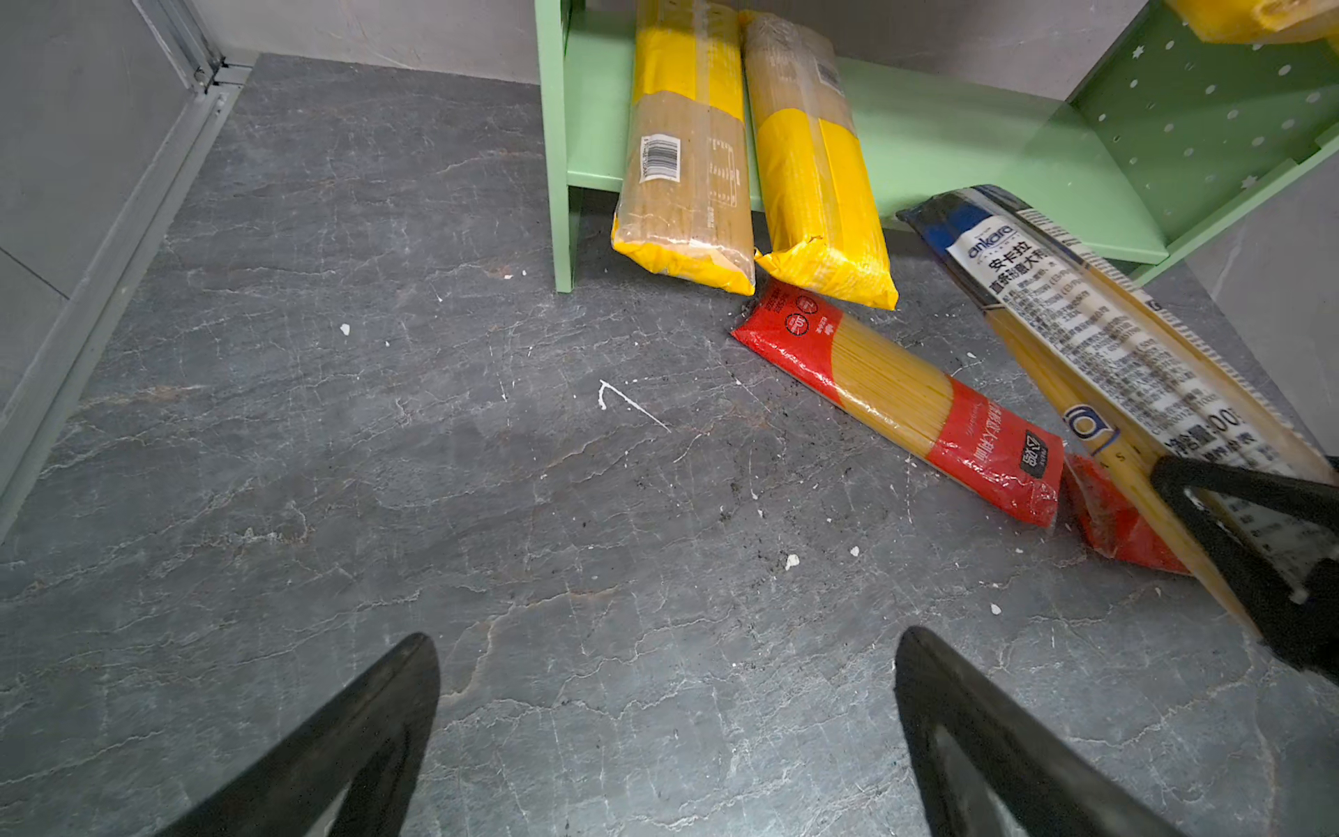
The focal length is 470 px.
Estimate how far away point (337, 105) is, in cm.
47.3
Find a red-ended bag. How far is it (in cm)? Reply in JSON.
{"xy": [927, 411], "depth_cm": 38.7}
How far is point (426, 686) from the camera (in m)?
0.091
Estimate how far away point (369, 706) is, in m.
0.074
